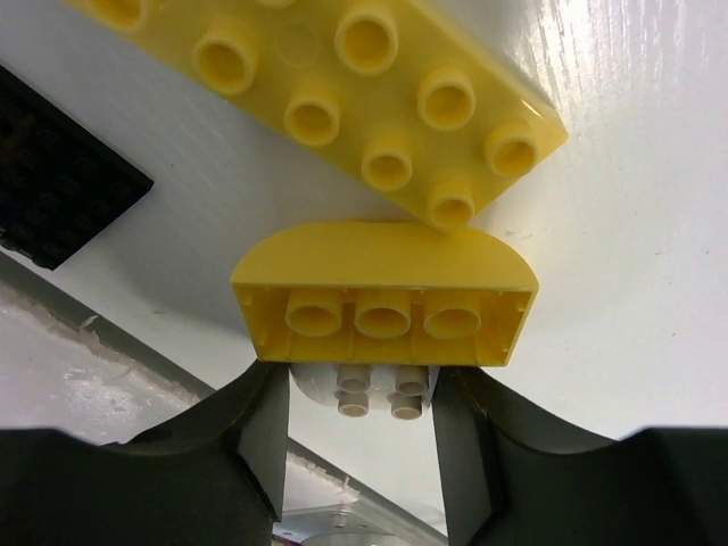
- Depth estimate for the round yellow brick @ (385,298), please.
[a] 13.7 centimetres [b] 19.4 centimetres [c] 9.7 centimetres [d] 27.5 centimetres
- [c] 9.7 centimetres
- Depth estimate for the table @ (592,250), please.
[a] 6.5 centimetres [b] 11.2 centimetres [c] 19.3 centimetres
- [b] 11.2 centimetres
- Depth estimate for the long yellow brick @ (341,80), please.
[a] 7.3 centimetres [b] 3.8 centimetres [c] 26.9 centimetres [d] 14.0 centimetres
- [a] 7.3 centimetres
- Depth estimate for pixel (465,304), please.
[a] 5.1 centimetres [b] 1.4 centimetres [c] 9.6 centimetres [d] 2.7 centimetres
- [c] 9.6 centimetres
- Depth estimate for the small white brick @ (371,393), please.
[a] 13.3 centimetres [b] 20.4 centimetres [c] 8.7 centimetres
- [a] 13.3 centimetres
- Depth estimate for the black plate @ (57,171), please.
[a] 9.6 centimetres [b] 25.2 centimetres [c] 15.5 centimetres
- [a] 9.6 centimetres
